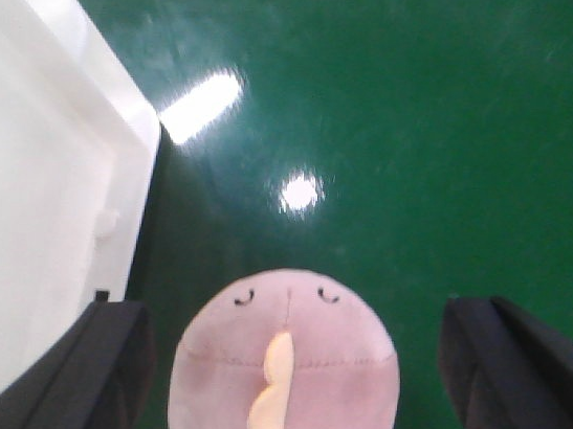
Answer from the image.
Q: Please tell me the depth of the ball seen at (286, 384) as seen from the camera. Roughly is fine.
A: Close to 0.15 meters.
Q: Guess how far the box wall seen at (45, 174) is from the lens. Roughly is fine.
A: Depth: 0.21 meters.
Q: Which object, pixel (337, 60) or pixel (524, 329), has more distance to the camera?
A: It would be pixel (337, 60).
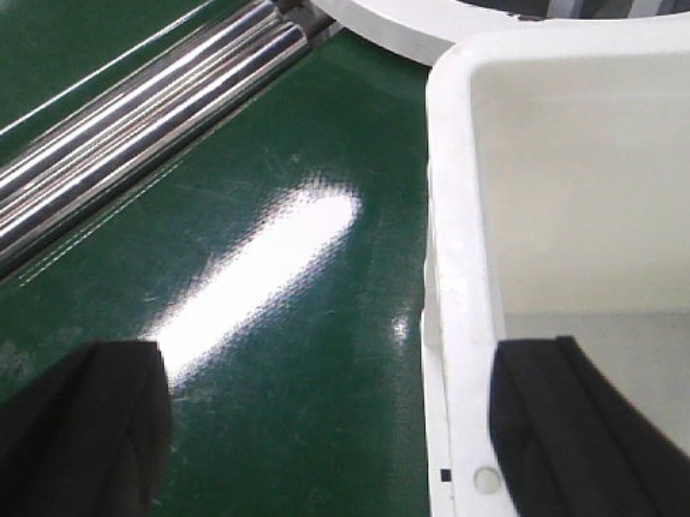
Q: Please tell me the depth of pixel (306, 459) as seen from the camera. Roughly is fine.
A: Close to 0.40 meters.
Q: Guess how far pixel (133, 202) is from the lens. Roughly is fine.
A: Depth: 0.49 meters.
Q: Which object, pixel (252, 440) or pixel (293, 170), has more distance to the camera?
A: It would be pixel (293, 170).
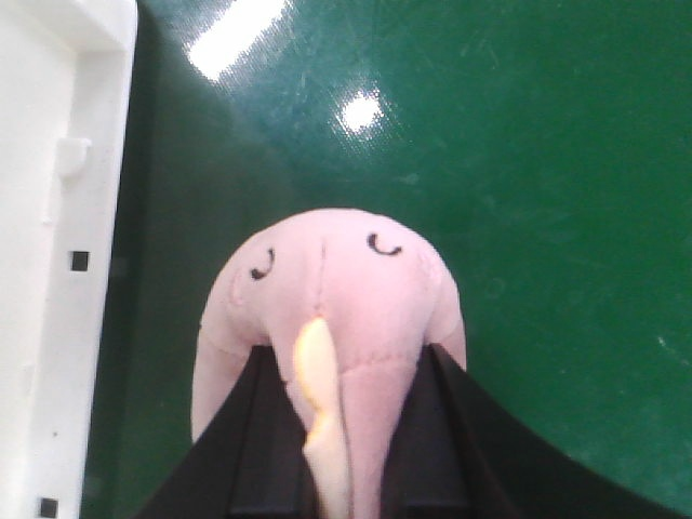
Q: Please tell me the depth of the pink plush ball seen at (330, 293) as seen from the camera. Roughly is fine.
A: Close to 0.10 meters.
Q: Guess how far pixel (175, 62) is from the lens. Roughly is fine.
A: Depth: 0.19 meters.
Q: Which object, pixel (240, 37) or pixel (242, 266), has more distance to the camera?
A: It would be pixel (240, 37).
